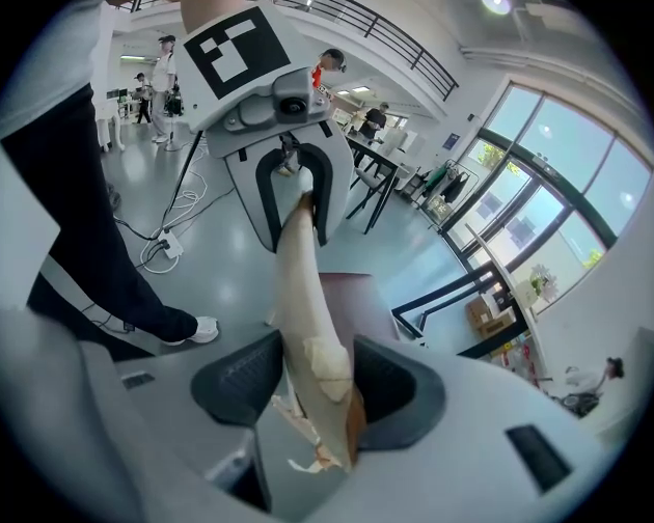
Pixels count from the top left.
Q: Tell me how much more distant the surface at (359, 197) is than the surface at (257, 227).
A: 2.12 m.
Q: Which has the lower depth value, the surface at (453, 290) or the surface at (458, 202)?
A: The surface at (453, 290).
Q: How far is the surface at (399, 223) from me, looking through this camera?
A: 2.40 m.
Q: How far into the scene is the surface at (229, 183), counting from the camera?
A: 1.21 m.
